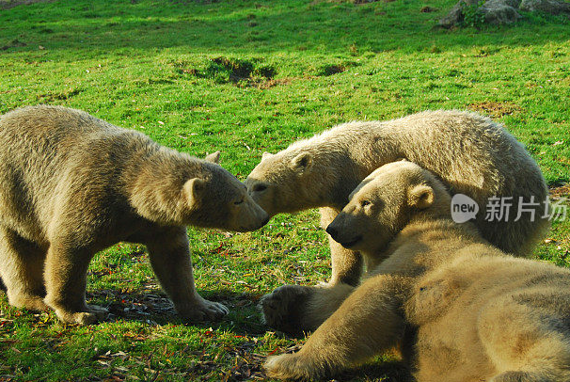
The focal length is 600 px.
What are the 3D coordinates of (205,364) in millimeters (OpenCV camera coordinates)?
(-755, 1648, 5629)

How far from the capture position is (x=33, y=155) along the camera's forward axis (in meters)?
6.90

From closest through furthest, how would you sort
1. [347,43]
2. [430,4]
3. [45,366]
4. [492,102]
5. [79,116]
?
[45,366], [79,116], [492,102], [347,43], [430,4]

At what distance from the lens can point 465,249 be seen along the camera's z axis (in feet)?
19.2

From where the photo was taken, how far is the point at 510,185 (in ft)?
24.3

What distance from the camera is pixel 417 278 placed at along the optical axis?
5585 millimetres

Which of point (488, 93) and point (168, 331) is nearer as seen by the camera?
point (168, 331)

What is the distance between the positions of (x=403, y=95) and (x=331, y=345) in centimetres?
1247

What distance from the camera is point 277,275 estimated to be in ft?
26.7

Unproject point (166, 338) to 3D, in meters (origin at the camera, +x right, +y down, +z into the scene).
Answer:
(-1.24, 1.54, 6.22)

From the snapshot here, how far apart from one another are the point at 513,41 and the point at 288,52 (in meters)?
8.01

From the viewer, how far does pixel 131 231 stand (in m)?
6.65

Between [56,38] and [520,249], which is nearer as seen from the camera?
[520,249]

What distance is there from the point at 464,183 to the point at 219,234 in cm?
409

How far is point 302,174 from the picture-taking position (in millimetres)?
8034

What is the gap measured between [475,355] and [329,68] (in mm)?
16048

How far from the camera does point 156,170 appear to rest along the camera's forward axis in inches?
262

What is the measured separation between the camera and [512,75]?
58.8 ft

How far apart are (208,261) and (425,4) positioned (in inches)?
902

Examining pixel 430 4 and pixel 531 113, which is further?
pixel 430 4

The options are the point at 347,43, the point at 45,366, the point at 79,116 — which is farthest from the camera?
the point at 347,43

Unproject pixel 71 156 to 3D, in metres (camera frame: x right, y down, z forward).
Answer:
(-2.43, -0.39, 6.79)

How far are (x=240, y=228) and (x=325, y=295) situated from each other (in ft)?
4.18
